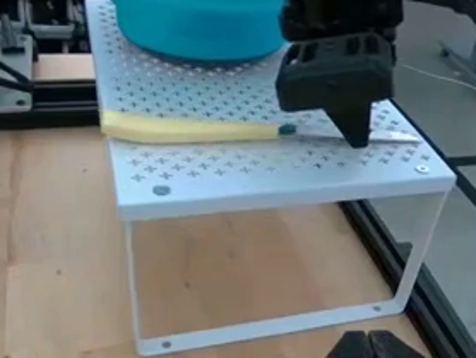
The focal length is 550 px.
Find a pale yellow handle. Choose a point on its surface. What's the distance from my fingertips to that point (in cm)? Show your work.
Where the fingertips would meet: pixel (364, 353), depth ≈ 10.9 cm
Pale yellow handle: pixel (190, 124), depth ≈ 34.9 cm
Forward = object depth − fingertip depth = 34.9 − 10.9 = 24.0 cm
Right of the fingertips ≈ -8.6 cm
Down from the fingertips ≈ -10.4 cm
Total distance = √(forward² + right² + down²) = √(24.0² + (-8.6)² + (-10.4)²) = 27.5 cm
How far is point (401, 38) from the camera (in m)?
3.458
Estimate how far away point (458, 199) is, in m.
2.199
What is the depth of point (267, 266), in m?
0.480
